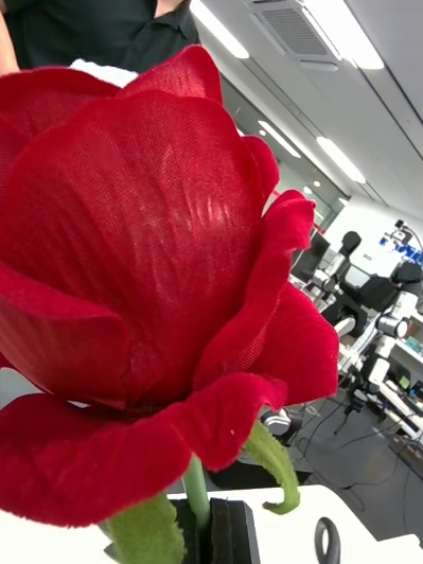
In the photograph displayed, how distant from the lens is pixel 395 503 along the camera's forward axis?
3141mm

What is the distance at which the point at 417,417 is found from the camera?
9.404 feet

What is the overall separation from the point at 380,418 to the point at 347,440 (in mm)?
1811

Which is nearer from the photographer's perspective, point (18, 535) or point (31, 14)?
point (18, 535)

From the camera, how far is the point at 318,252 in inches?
137.91

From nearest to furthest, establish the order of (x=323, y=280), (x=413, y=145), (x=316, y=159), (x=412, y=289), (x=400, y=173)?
(x=412, y=289)
(x=323, y=280)
(x=413, y=145)
(x=400, y=173)
(x=316, y=159)

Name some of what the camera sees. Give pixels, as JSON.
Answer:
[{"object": "red rose", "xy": [129, 282]}, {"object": "dark shirt", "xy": [80, 14]}]

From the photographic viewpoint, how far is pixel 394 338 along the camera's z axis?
202.0cm

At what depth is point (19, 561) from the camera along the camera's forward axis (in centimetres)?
37.2

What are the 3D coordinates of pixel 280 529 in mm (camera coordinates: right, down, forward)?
(114, 412, 666)

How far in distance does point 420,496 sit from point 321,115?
451.8 centimetres

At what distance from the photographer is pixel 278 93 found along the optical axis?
577.2cm

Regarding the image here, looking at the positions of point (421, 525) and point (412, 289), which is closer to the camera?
point (412, 289)

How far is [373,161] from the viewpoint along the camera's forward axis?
18.872ft

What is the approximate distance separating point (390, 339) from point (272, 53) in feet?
13.311

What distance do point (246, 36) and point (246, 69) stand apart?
80.6cm

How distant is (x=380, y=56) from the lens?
3.706 metres

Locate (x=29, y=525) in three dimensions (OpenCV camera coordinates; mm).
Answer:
(-188, 251, 409)
